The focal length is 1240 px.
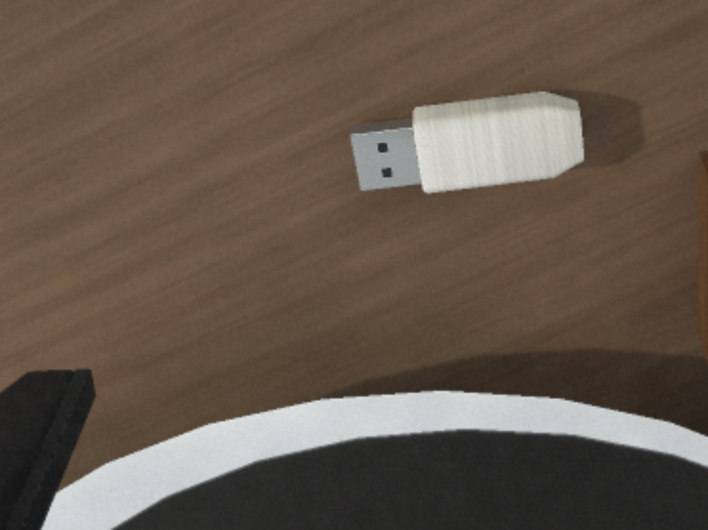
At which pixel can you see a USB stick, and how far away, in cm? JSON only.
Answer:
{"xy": [470, 143], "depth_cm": 22.5}

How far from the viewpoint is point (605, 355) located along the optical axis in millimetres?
260

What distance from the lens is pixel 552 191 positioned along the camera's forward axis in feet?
0.787

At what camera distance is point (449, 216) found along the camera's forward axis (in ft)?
0.801

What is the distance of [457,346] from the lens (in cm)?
26.0

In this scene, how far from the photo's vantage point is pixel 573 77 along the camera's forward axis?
0.745 ft

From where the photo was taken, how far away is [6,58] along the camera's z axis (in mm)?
232

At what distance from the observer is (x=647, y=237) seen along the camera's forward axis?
0.801 feet

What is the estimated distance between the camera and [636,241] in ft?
0.803
